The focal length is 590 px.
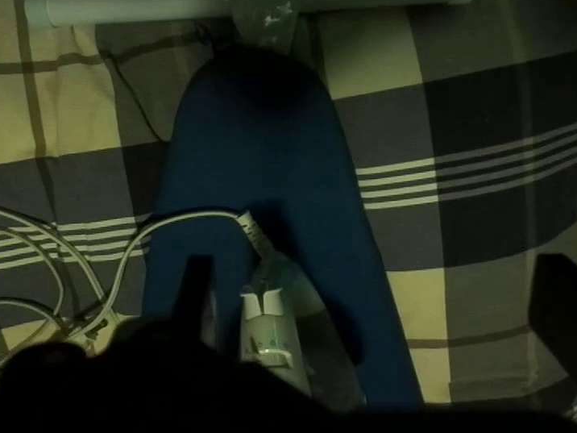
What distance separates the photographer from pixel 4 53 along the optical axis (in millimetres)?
467

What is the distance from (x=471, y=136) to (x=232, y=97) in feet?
0.621

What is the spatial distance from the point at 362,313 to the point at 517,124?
202mm

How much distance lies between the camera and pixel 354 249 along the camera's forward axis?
1.642ft

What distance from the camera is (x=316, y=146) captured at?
18.20 inches

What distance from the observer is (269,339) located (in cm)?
32.5

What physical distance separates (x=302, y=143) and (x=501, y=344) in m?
0.261

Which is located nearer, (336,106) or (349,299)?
(336,106)

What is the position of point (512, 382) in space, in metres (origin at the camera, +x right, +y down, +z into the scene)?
(0.205, 0.152, 0.557)

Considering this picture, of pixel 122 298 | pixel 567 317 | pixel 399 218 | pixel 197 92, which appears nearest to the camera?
pixel 567 317

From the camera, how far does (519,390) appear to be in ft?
1.838

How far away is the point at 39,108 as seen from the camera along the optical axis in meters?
0.476

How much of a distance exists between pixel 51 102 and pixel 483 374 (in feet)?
1.473

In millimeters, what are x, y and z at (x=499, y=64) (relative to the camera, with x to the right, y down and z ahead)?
(163, -119, 463)

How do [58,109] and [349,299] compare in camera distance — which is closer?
[58,109]

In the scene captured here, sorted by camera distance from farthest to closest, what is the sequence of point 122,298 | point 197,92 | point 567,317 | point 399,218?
point 122,298, point 399,218, point 197,92, point 567,317

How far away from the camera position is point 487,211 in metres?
0.489

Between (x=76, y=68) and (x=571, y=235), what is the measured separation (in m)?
0.443

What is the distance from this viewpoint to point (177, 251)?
50.5 cm

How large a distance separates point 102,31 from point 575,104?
388 millimetres

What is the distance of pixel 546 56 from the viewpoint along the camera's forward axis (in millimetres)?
474

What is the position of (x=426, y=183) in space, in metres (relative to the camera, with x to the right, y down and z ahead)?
(0.111, -0.027, 0.481)

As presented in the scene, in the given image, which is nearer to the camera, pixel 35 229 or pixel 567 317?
pixel 567 317
